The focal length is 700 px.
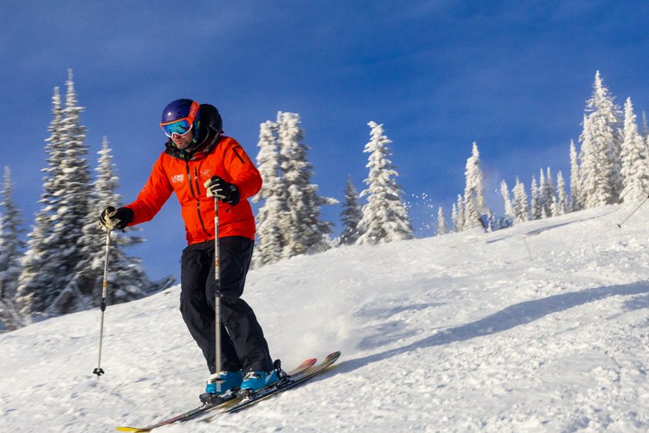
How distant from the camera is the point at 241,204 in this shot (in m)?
5.69

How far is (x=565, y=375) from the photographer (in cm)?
469

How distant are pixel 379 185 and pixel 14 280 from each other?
2125cm

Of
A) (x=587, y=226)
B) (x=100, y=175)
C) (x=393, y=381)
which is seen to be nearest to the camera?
(x=393, y=381)

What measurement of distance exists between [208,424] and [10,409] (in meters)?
2.31

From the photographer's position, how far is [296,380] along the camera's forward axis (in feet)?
18.1

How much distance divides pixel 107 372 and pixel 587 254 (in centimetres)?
725

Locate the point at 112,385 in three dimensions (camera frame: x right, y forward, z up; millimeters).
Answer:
(-1913, 6300, -1528)

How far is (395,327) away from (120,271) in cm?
2528

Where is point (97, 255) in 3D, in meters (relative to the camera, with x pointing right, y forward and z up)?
(-9.76, 29.98, -1.67)

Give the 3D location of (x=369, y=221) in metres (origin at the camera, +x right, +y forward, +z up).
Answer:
(2.72, 42.89, -0.29)

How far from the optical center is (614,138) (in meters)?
63.2

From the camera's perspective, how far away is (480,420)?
4.05 m

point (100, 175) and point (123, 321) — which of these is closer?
point (123, 321)

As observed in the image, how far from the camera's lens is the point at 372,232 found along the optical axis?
4242cm

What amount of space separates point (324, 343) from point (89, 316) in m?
4.75

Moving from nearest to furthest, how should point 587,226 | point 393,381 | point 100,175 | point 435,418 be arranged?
1. point 435,418
2. point 393,381
3. point 587,226
4. point 100,175

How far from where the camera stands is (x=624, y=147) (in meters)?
59.5

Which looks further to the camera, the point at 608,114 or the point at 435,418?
the point at 608,114

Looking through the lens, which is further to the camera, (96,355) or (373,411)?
(96,355)

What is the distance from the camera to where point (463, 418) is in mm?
4135

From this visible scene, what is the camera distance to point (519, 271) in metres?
9.33

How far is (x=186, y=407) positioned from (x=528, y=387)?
2.62m
